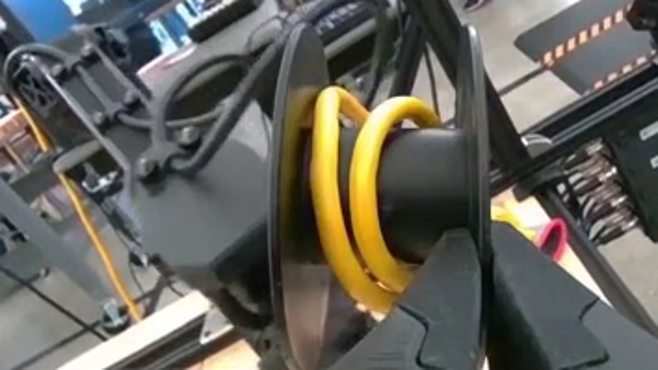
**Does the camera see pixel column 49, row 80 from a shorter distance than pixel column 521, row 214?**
yes

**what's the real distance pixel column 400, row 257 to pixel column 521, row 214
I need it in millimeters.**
570 mm

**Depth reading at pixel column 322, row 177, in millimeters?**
120 mm

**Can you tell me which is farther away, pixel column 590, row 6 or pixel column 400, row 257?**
pixel column 590, row 6

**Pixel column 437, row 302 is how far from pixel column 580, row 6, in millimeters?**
3090 mm

